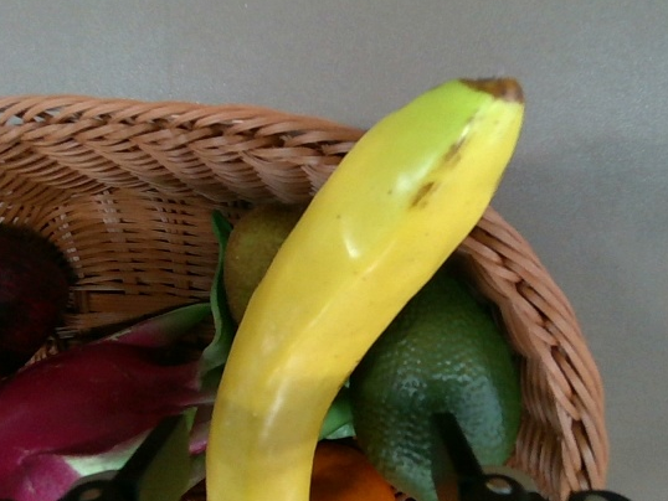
Query: From the camera's point of view, is the surface at (x=378, y=290) more than 300 mm away? True or false?
Result: False
Query: Now determine: the banana at pixel (x=350, y=289) or the surface at (x=108, y=285), which is farther from the camera?
Result: surface at (x=108, y=285)
Query: I'd like the distance from the camera to the dark green avocado. [millimeters] Just the number.
Result: 161
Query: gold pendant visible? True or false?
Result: False
Query: Tell me how far it is between the surface at (x=664, y=280) and the surface at (x=582, y=56). [millimeters] Just the number.
Result: 101
